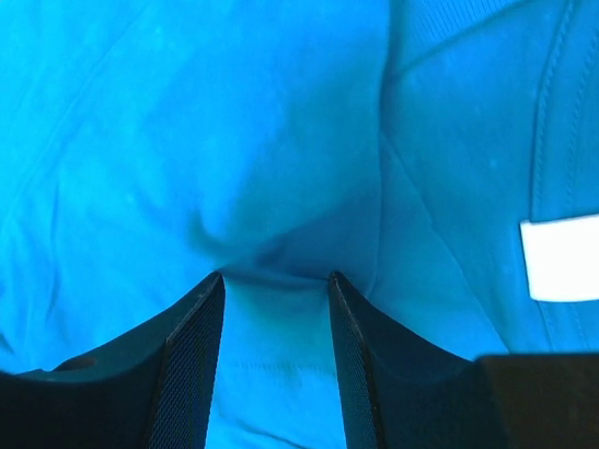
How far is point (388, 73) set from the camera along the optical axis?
12.1cm

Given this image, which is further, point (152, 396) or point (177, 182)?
point (177, 182)

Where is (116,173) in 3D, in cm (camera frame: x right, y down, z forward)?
(-6.8, -1.9, 15.8)

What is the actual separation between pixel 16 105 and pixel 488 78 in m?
0.161

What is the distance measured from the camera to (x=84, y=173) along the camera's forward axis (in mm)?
162

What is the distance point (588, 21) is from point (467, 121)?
0.035 m

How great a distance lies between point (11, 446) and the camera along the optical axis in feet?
0.142

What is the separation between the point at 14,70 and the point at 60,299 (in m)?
0.099

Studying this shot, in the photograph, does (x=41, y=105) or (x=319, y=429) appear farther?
(x=319, y=429)

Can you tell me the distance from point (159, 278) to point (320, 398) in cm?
8.2

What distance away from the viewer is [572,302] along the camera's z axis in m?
0.132

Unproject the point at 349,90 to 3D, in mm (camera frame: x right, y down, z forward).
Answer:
(14, -38, 123)

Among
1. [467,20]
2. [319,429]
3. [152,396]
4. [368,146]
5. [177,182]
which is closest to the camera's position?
[152,396]

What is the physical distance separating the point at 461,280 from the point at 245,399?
107 mm

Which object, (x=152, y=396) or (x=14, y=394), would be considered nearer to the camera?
(x=14, y=394)

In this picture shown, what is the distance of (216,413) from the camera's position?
194mm

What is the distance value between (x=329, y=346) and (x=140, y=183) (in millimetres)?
93

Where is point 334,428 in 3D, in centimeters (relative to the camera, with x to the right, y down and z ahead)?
(1.5, 8.6, 18.0)

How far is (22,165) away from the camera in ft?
0.549

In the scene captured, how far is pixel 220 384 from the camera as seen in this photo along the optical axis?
0.187 meters

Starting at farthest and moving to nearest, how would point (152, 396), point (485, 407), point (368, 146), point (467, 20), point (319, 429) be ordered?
1. point (319, 429)
2. point (368, 146)
3. point (467, 20)
4. point (152, 396)
5. point (485, 407)

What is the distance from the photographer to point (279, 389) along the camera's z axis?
17.9 cm

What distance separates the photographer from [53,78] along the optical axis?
14.8 centimetres
